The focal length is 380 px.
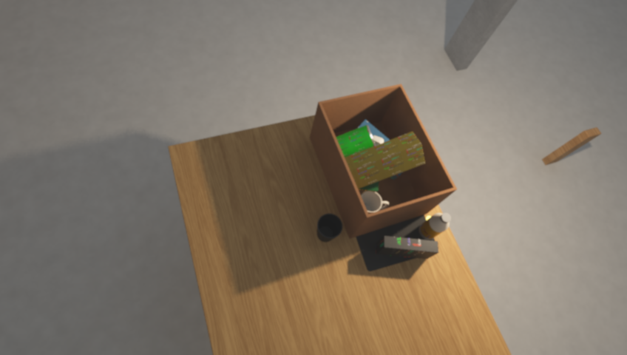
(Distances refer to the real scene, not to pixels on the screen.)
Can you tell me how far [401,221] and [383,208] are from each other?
8.5 cm

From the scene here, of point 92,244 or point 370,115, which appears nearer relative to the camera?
point 370,115

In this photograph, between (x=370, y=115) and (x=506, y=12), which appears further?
(x=506, y=12)

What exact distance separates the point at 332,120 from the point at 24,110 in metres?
1.78

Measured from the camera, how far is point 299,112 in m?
2.27

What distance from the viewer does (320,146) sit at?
128.7 centimetres

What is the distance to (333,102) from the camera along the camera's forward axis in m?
1.21

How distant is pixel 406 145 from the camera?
1.10 m

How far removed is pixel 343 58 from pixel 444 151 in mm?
893

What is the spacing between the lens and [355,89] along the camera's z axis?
239.8 centimetres

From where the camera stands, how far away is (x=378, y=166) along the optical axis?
111.1 cm

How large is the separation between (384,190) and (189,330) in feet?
3.59

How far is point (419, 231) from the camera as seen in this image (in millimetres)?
1284

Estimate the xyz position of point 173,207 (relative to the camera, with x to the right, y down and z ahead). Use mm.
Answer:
(-714, 153, 1925)

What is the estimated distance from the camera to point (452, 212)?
2.13 metres

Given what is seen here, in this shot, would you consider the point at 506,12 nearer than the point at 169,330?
No

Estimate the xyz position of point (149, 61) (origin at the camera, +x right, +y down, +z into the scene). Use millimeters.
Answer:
(-988, -703, 2279)
